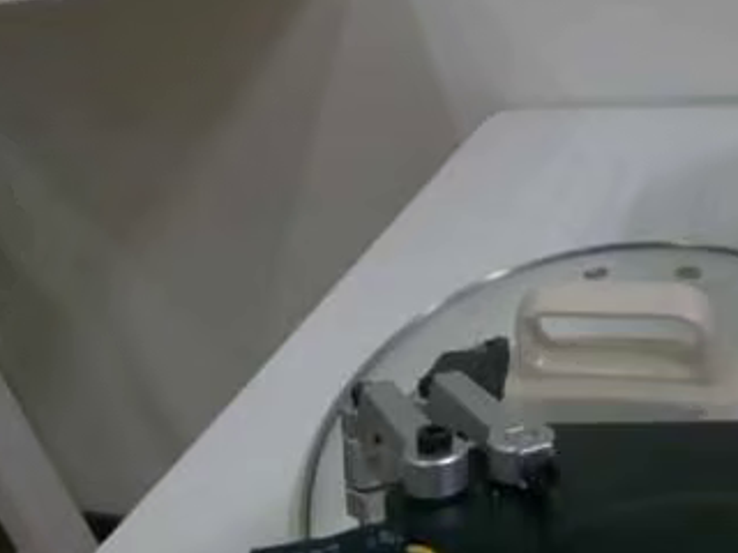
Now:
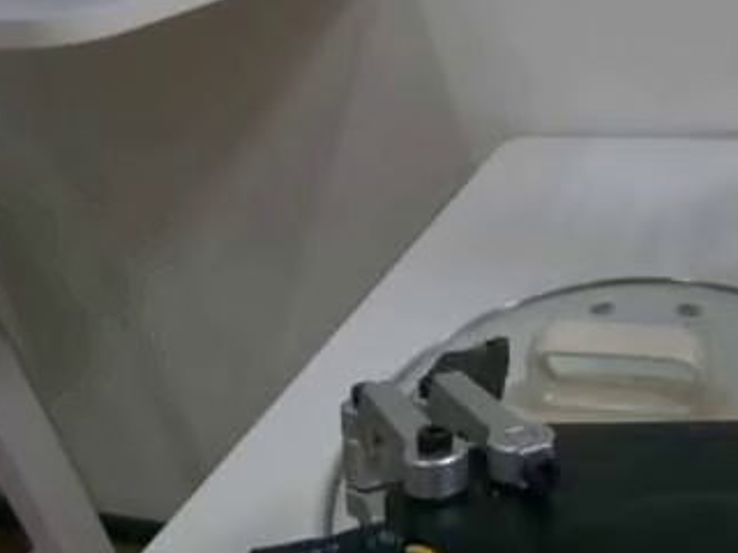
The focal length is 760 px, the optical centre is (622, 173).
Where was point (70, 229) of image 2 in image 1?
[43, 220]
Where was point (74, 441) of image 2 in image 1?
[57, 440]
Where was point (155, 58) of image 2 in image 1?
[125, 38]
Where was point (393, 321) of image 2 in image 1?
[375, 295]
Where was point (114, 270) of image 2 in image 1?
[90, 262]
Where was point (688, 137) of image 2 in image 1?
[681, 104]
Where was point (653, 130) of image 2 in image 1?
[645, 98]
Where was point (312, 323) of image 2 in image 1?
[297, 310]
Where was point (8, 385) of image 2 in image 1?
out of view
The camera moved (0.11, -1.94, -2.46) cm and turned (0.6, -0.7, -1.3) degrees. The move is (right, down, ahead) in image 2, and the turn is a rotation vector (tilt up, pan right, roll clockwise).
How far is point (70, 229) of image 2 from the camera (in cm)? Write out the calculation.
Same point in image 1: (43, 220)
Lens distortion: too large to triangulate
Depth ~ 94.6 cm
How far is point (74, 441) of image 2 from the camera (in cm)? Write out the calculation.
Same point in image 1: (57, 440)
Lens distortion: too large to triangulate
Depth ~ 113.5 cm
